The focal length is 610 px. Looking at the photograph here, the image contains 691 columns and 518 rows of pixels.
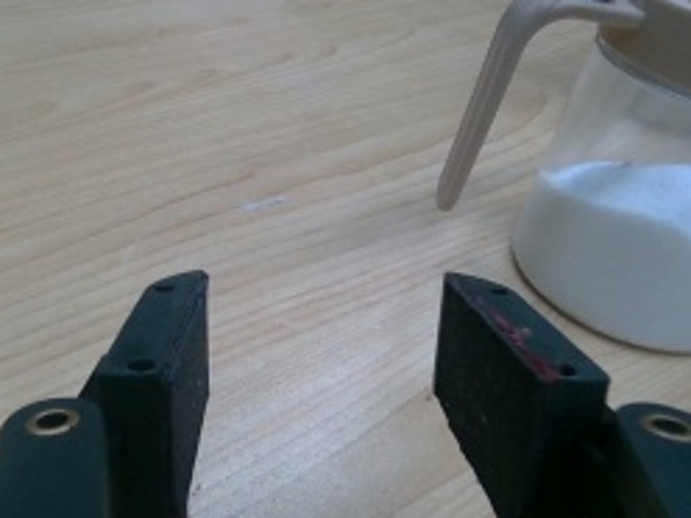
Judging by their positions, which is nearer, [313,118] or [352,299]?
[352,299]

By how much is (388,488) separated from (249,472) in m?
0.034

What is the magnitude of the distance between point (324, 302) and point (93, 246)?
3.16 inches

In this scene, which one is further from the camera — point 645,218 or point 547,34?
point 547,34

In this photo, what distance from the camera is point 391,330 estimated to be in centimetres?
18.8

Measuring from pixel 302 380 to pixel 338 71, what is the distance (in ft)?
0.703

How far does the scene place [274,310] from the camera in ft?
0.612

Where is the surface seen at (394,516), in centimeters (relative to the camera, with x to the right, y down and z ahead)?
(1.1, 6.0, 14.1)

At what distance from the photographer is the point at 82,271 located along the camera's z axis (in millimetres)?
186

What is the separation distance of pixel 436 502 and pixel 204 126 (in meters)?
0.190

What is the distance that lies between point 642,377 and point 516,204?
0.088 meters

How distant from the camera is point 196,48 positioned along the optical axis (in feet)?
1.095

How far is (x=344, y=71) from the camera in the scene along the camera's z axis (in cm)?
33.4

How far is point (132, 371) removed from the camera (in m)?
0.072

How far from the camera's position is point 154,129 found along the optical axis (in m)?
0.260

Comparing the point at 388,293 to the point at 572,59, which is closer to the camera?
the point at 388,293

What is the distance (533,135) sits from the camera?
0.999 feet

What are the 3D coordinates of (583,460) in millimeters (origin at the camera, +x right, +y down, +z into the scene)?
(28, 24, 74)

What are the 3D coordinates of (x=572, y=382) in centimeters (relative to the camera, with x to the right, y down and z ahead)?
(2.6, 1.4, 7.3)

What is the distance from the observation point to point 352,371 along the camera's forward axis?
0.567 ft

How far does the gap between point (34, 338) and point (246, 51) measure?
0.226 m

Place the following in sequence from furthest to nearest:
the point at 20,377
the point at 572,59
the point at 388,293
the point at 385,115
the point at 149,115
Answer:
the point at 572,59 → the point at 385,115 → the point at 149,115 → the point at 388,293 → the point at 20,377

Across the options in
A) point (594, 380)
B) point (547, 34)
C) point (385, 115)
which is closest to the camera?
point (594, 380)
